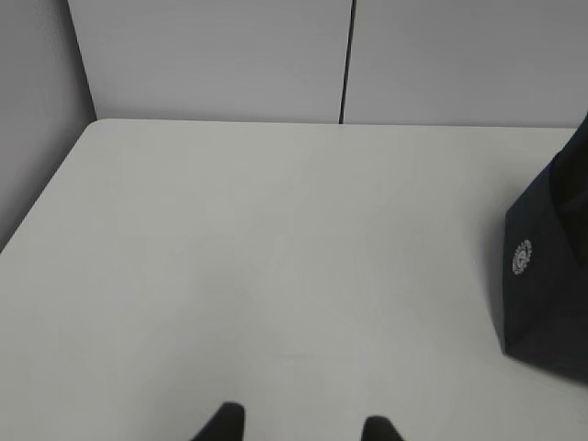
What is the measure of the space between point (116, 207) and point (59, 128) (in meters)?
0.21

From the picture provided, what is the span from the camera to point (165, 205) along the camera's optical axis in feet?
1.85

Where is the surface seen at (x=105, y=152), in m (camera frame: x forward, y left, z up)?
(0.654, 0.271, 0.076)

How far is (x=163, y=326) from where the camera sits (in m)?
0.43

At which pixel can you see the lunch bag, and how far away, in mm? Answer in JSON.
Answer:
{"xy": [550, 277], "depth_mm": 364}

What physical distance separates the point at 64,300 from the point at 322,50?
480 mm

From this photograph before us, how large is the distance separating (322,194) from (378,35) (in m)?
0.26

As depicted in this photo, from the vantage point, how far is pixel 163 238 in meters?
0.52

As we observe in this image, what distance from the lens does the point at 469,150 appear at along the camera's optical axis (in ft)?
2.24

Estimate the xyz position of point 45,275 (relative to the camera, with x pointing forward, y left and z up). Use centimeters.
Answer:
(47.1, 25.7, -7.2)

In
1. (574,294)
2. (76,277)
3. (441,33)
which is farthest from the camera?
(441,33)

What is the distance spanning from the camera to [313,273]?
0.48 m

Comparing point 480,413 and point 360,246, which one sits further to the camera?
point 360,246

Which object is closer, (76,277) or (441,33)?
(76,277)

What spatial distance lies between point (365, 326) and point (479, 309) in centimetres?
11.8

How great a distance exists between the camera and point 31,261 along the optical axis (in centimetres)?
48.7

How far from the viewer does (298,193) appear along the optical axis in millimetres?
592

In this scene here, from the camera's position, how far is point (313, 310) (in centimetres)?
44.5
